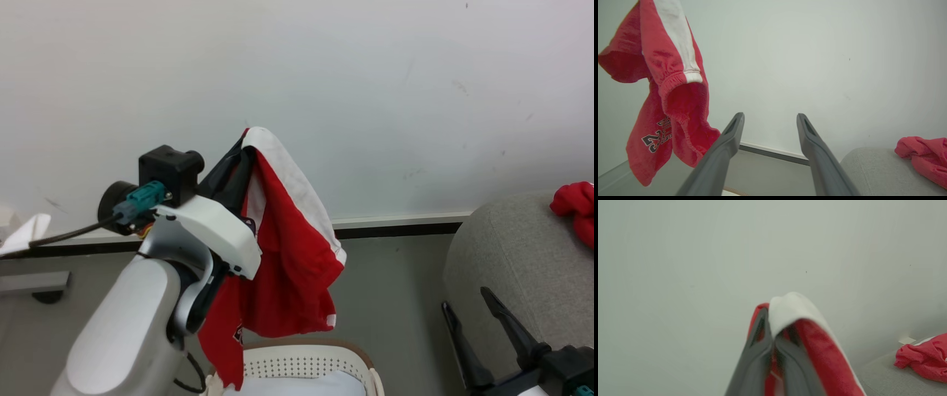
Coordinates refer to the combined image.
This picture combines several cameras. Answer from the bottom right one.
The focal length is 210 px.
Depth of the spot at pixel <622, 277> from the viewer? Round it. Estimated at 19 inches.
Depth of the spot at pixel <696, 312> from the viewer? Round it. Estimated at 23 inches.
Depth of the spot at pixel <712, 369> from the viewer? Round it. Estimated at 26 inches.
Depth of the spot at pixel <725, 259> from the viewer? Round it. Estimated at 23 inches.
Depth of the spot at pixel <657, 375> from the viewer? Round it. Estimated at 23 inches.
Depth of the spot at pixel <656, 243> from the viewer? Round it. Estimated at 20 inches.
